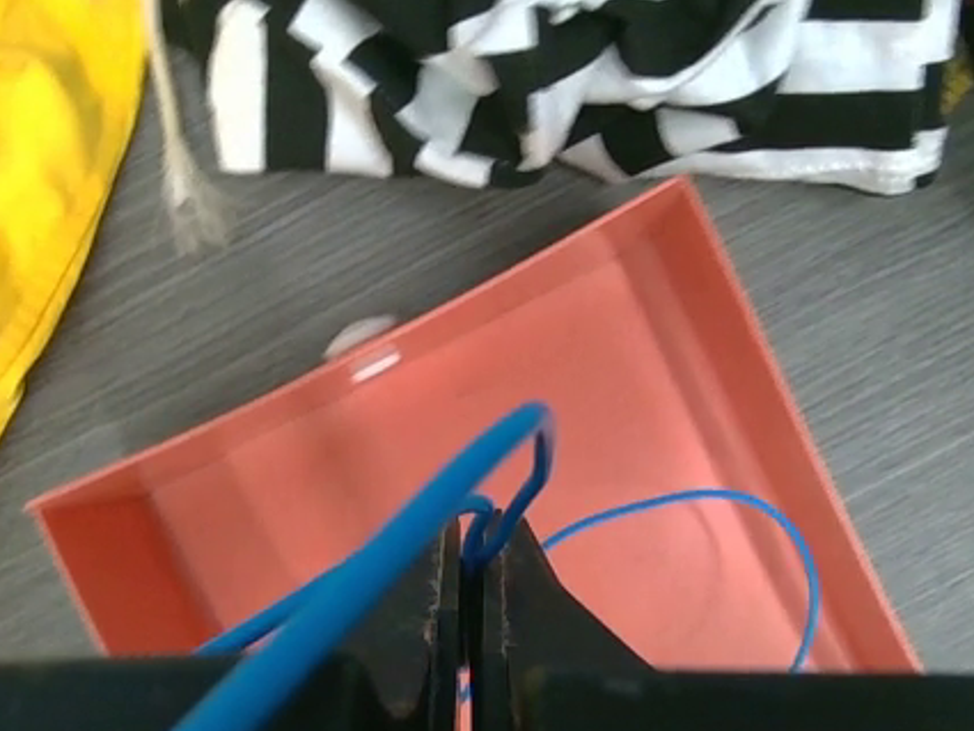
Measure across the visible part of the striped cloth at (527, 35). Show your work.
Actual span ≈ 22.0 cm
Opposite edges: (173, 35), (954, 35)
Span in the image = 954 − 173 = 781 px
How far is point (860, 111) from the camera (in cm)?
23.0
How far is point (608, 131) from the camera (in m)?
0.254
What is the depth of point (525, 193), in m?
0.282
